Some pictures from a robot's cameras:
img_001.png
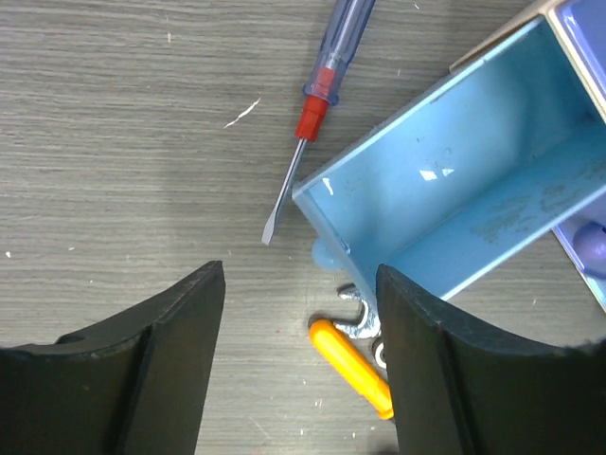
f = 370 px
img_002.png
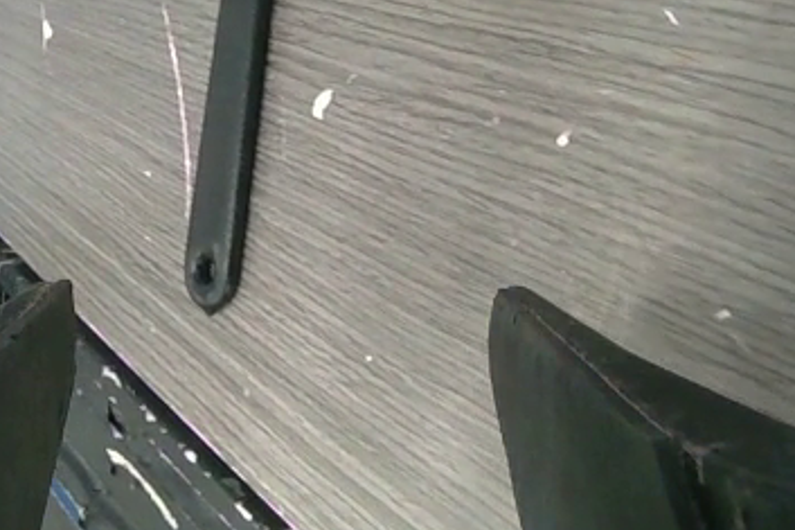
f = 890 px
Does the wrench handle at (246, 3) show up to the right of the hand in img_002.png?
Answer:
no
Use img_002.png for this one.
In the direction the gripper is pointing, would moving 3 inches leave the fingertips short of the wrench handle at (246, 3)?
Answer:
yes
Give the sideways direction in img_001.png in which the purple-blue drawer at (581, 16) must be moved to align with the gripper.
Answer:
left
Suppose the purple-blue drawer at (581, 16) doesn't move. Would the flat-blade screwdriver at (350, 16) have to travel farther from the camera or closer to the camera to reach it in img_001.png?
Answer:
closer
